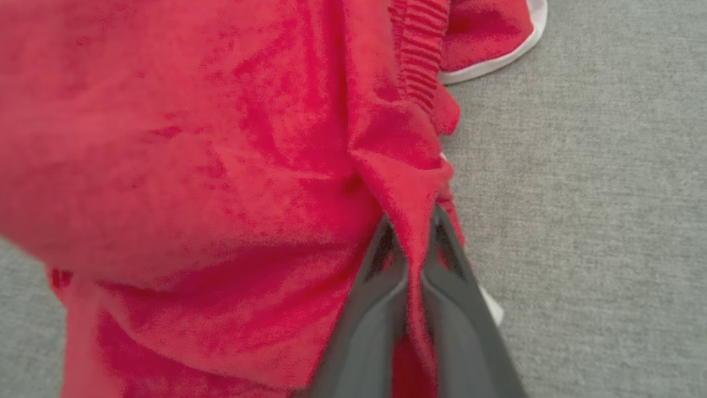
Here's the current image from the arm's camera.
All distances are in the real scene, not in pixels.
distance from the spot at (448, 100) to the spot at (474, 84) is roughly 2.6 cm
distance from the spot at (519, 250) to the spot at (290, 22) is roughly 9.2 cm
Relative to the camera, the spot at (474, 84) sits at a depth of 16.0 cm.
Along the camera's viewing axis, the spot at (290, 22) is 11.8 cm out.
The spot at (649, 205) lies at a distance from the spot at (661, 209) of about 0.4 cm.
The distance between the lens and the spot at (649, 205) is 11.6 cm.
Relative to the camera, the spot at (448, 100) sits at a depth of 14.2 cm.
